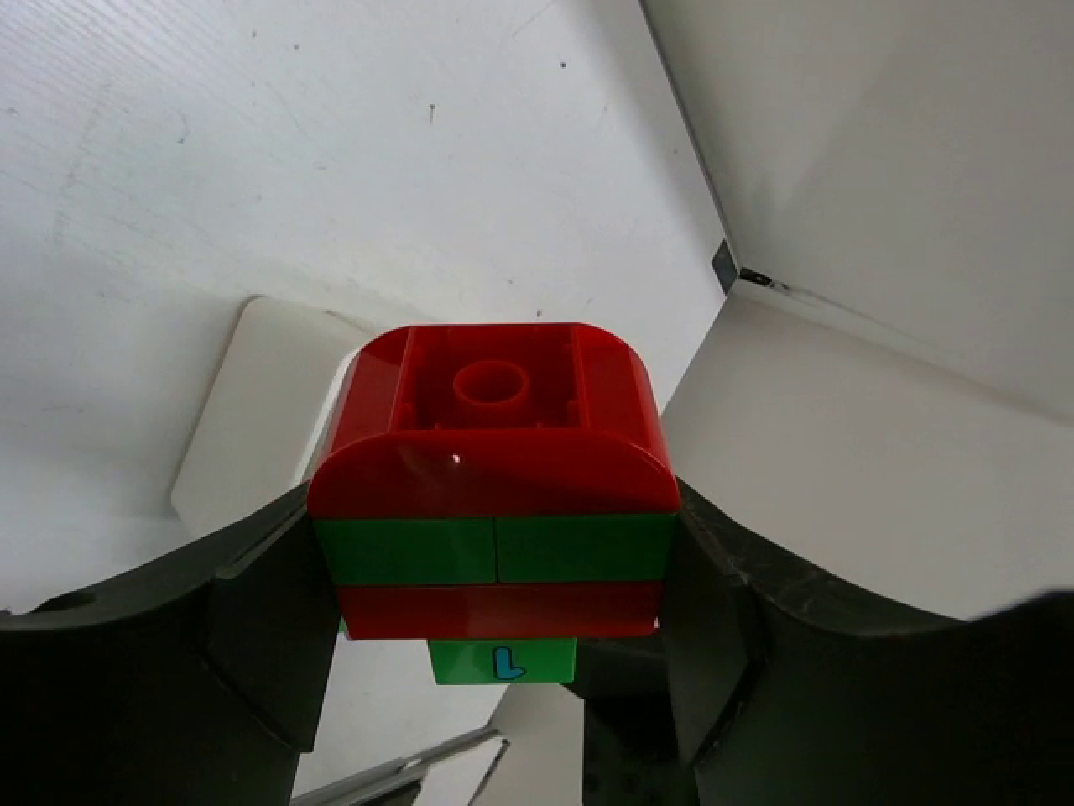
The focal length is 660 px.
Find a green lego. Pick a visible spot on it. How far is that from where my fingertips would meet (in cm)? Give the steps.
Where the fingertips would meet: pixel (500, 483), depth: about 14.9 cm
Green lego: pixel (433, 549), depth: about 12.0 cm
Forward = object depth - fingertip depth = 12.0 - 14.9 = -2.9 cm
Right of the fingertips: about -1.1 cm
Down from the fingertips: about 0.9 cm
Distance = sqrt(forward^2 + right^2 + down^2) = sqrt((-2.9)^2 + (-1.1)^2 + 0.9^2) = 3.2 cm
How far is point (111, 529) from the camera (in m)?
0.33
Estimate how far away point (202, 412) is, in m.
0.34
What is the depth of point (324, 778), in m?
0.61
